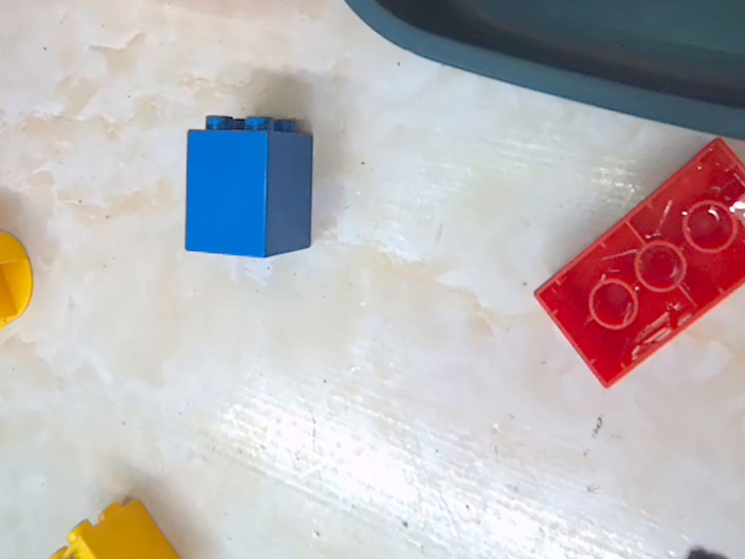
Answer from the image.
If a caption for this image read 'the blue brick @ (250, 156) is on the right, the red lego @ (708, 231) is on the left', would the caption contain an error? Yes.
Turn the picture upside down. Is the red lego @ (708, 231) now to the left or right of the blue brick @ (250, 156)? Left.
